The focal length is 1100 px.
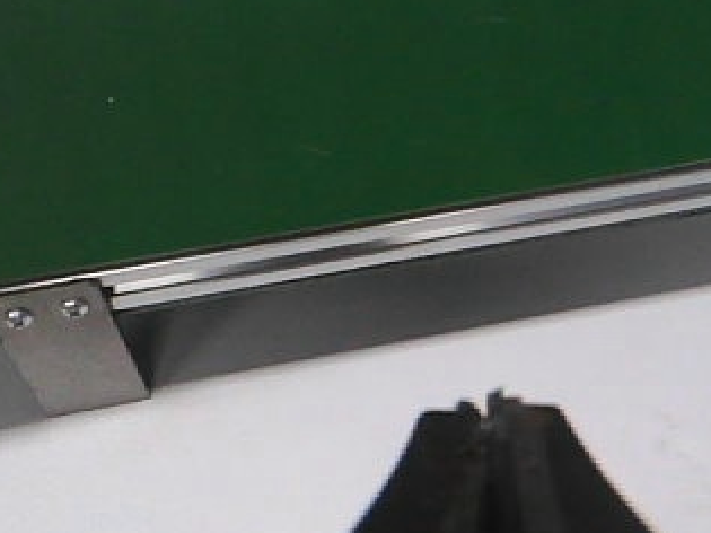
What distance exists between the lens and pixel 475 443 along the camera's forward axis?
0.111 m

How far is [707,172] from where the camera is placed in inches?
13.26

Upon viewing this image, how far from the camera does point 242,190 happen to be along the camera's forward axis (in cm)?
34.7

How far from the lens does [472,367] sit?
1.253 feet

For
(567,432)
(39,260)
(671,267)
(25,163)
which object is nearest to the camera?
(567,432)

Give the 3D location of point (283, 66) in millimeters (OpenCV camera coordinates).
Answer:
(-24, -67, 376)

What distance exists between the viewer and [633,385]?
0.372 m

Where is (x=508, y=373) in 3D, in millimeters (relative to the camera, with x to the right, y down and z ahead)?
(53, 37, 379)

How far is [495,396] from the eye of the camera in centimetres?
37.4

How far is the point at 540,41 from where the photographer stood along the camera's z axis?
37.3cm

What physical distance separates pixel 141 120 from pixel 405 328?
114mm

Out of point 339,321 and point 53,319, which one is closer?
point 53,319

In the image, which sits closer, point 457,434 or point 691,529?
point 457,434

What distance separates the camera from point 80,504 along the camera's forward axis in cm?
36.7

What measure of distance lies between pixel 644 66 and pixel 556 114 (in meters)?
0.037

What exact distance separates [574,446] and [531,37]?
0.288 metres

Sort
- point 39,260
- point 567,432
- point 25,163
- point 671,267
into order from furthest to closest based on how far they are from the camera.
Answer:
1. point 671,267
2. point 25,163
3. point 39,260
4. point 567,432

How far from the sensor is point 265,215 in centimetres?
34.0

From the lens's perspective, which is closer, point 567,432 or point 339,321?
point 567,432

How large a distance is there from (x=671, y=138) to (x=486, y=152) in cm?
5.9

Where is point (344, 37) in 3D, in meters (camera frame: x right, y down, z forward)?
(-0.004, -0.079, 0.382)

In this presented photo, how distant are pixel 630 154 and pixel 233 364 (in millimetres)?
154

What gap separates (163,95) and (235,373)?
9.7cm
